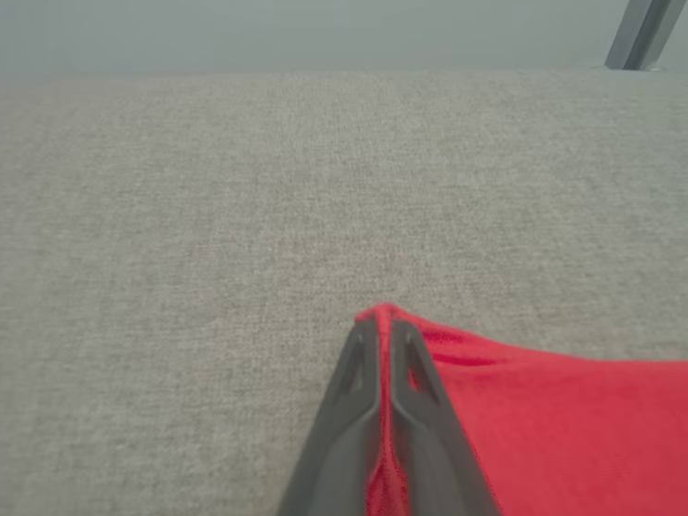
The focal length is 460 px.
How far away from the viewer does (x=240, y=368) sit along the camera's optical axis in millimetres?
109

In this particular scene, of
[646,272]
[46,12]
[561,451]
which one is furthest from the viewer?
[46,12]

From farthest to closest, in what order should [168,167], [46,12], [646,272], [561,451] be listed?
[46,12]
[168,167]
[646,272]
[561,451]

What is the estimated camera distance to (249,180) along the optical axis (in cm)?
16.1

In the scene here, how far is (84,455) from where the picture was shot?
0.098 meters

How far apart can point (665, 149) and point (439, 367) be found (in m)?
0.137

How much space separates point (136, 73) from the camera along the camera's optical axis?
46.5cm

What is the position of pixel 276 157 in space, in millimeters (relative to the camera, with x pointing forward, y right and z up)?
(170, -24, 36)

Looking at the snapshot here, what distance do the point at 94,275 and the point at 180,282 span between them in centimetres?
2.5

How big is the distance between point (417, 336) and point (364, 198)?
0.227 feet

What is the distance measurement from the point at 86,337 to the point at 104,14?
413 millimetres

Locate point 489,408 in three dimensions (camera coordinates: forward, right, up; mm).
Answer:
(92, 30, -31)

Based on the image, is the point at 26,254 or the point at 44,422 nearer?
the point at 44,422

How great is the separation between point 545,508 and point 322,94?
181 millimetres

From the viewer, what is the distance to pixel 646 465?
0.080 meters

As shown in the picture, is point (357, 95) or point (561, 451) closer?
point (561, 451)

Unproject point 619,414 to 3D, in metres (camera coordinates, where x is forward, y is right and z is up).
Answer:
(0.088, 0.056, -0.032)

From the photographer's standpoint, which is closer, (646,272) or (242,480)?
(242,480)

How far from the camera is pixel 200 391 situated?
0.106 meters

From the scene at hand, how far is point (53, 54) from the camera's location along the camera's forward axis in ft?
1.471

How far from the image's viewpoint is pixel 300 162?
0.550 feet

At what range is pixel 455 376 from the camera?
0.319ft

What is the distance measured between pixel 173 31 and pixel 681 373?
47.5 cm
